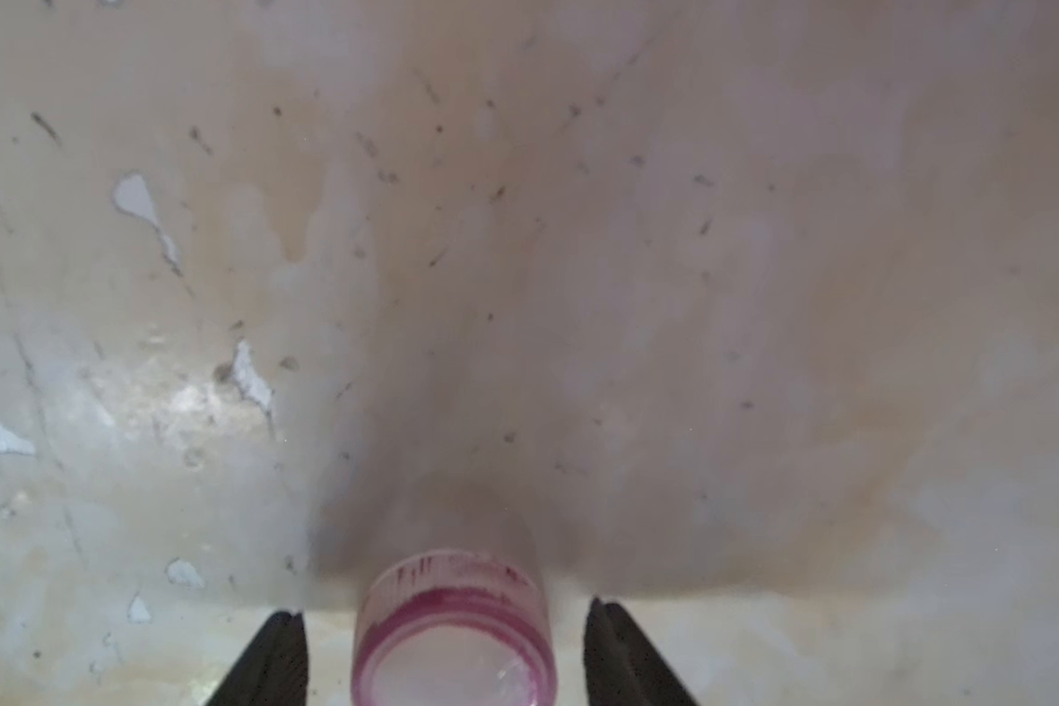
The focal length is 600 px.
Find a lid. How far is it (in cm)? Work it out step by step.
Location: (453, 678)
Edge pixels: (352, 659), (555, 659)
Apparent span = 555 − 352 = 203 px
Real span ≈ 3.1 cm
Distance = focal length × real span / apparent span = 600 × 3.1 / 203 = 9.2 cm
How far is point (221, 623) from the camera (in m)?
0.102
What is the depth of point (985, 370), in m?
0.091
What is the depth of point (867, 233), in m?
0.084
